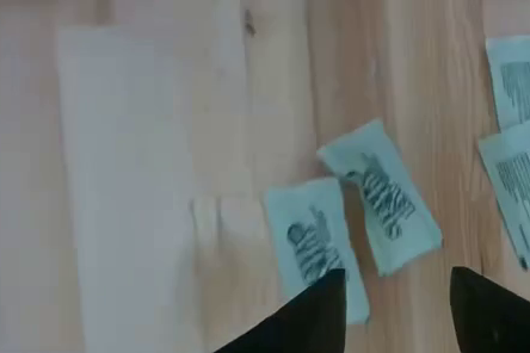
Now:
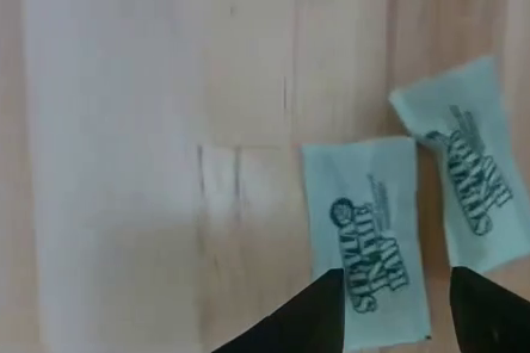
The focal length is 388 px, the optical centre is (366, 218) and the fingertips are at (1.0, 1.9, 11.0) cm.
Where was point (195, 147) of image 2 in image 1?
[187, 202]
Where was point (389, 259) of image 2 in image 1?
[333, 262]
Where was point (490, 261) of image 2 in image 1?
[404, 257]
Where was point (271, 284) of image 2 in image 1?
[250, 289]
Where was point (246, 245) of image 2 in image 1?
[229, 263]
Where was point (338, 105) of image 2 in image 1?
[284, 161]
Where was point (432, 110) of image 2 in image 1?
[349, 157]
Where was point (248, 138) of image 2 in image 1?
[224, 191]
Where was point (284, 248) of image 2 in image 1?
[257, 263]
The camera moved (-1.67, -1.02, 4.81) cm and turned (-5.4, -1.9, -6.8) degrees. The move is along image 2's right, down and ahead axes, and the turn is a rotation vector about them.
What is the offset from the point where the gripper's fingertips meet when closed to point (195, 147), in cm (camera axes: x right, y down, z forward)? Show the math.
In image 1: (187, 202)
Lens distortion: small
Corrected for the turn = (187, 202) rotated by (5.4, 1.9, 6.8) degrees = (206, 145)
Disparity in x = 206 - 195 = 11 px
Pixels from centre = 206 - 366 = -160 px
Depth = (focal length × move right - pixels from centre × move ahead) / disparity = (388 × (-1.67) - (-160) × 4.81) / 11 = (-647.96 - (-769.6)) / 11 = 121.64 / 11 = 11.1 cm
Right of the camera = (x - centre x) × depth / focal length = (195 - 366) × 11.1 / 388 = -4.9 cm
Down from the camera = (y - centre y) × depth / focal length = (147 - 218) × 11.1 / 388 = -2.0 cm
From the fingertips = (right, down, depth) - fingertips = (-4.9, -2.0, 11.1) - (1.0, 1.9, 11.0) = (-5.9, -3.9, 0.1) cm
Between the fingers? no
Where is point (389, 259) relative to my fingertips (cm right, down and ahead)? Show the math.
In image 1: (333, 262)
Lens distortion: small
Corrected for the turn = (333, 262) rotated by (5.4, 1.9, 6.8) degrees = (343, 222)
Disparity in x = 343 - 389 = -46 px
Pixels from centre = 343 - 366 = -23 px
Depth = (focal length × move right - pixels from centre × move ahead) / disparity = (388 × (-1.67) - (-23) × 4.81) / (-46) = (-647.96 - (-110.63)) / (-46) = -537.33 / (-46) = 11.7 cm
Right of the camera = (x - centre x) × depth / focal length = (389 - 366) × 11.7 / 388 = 0.7 cm
Down from the camera = (y - centre y) × depth / focal length = (259 - 218) × 11.7 / 388 = 1.2 cm
From the fingertips = (right, down, depth) - fingertips = (0.7, 1.2, 11.7) - (1.0, 1.9, 11.0) = (-0.3, -0.7, 0.7) cm
Between the fingers? maybe
